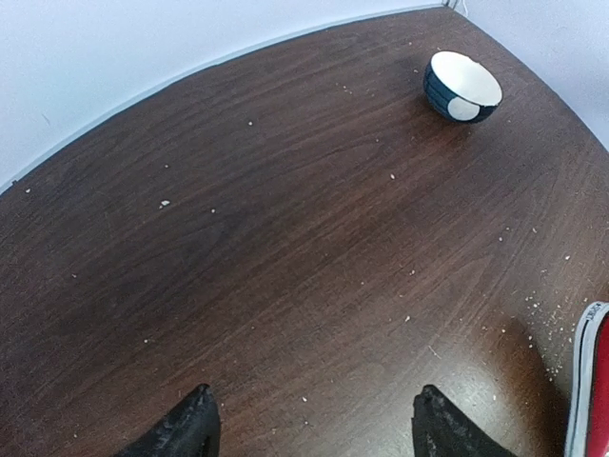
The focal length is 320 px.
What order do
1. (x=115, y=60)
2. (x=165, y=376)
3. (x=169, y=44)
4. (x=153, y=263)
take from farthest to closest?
(x=169, y=44)
(x=115, y=60)
(x=153, y=263)
(x=165, y=376)

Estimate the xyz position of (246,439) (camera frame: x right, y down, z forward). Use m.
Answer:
(-0.056, 0.172, 0.235)

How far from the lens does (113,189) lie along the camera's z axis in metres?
0.313

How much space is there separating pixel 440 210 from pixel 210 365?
286mm

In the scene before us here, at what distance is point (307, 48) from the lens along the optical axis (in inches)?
17.23

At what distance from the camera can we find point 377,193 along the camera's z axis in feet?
1.123

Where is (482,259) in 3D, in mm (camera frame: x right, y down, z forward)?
(190, 24, 324)

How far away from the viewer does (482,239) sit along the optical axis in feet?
1.099

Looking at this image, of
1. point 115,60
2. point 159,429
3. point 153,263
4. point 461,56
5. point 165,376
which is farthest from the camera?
point 461,56

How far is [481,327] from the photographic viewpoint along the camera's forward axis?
0.964ft

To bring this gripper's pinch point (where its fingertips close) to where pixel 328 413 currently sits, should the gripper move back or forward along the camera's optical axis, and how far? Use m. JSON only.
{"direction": "forward", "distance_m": 0.158}

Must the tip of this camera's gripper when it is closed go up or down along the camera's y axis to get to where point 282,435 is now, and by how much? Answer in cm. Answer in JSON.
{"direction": "down", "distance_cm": 11.6}

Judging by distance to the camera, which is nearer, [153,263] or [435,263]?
[153,263]

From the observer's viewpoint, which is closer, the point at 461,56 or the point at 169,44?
the point at 169,44

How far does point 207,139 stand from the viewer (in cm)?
34.9

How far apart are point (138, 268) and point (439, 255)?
1.007 feet

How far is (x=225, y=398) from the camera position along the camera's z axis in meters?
0.247

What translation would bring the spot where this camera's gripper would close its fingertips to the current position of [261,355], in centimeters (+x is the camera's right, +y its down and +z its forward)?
(-4.6, 4.9, 17.3)

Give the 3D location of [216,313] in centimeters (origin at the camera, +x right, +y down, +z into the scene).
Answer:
(-8.7, 6.8, 27.6)

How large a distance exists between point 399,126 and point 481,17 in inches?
21.36

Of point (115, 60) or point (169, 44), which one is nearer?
point (115, 60)

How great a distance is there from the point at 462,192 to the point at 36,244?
1.679 feet

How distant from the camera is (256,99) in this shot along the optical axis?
1.250ft

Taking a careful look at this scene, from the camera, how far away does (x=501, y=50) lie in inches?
20.82

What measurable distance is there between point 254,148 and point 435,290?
0.817 ft

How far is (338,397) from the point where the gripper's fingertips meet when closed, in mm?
187

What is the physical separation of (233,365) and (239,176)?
19.1cm
